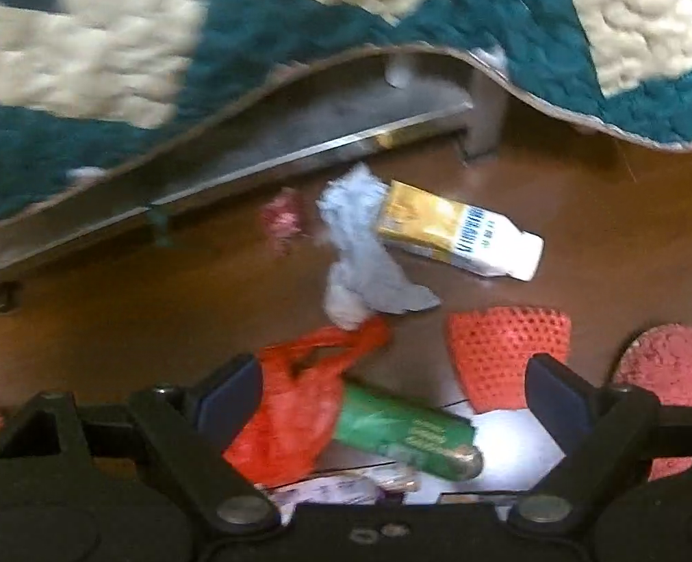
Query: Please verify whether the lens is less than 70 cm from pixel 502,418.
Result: yep
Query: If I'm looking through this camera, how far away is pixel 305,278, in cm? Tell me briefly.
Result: Roughly 46.5 cm from the viewpoint.
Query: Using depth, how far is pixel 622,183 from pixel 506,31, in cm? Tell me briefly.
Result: I get 25.8 cm.
